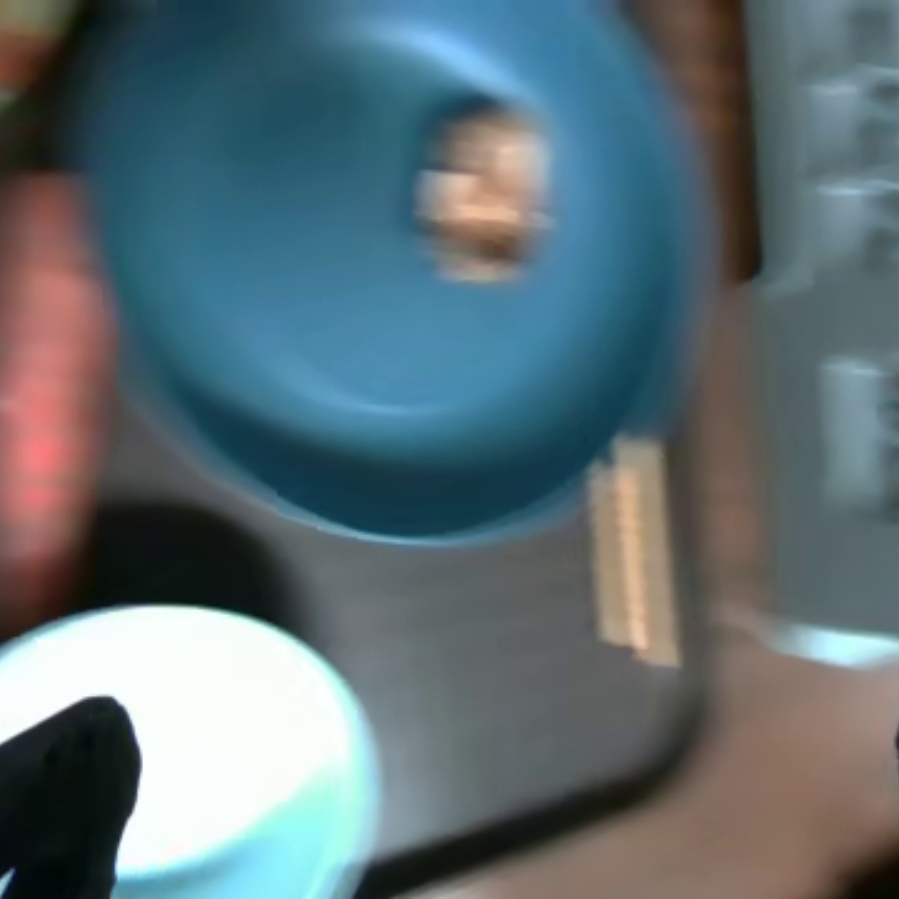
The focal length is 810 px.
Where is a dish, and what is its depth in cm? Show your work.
Location: (380, 303)
Endpoints: (111, 272), (687, 272)
Span in pixels = 687 - 111 = 576 px
Actual span ≈ 19.4 cm
Depth = focal length × actual span / span in pixels = 810 × 19.4 / 576 = 27.3 cm
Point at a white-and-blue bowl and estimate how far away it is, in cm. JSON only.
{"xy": [238, 745], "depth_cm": 27.0}
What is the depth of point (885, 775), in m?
0.417
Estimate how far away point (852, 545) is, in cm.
32.8
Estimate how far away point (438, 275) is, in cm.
30.4
